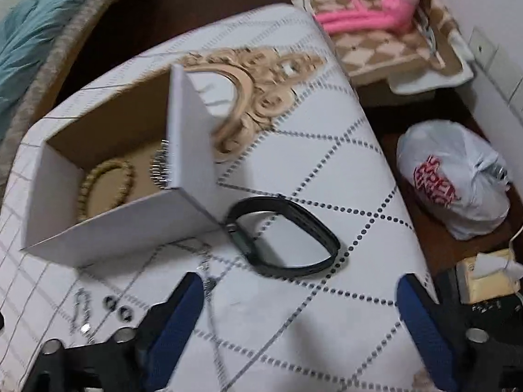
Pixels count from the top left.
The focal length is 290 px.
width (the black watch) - 7.1 cm
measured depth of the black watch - 19.4 cm
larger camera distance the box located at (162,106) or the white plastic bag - The white plastic bag
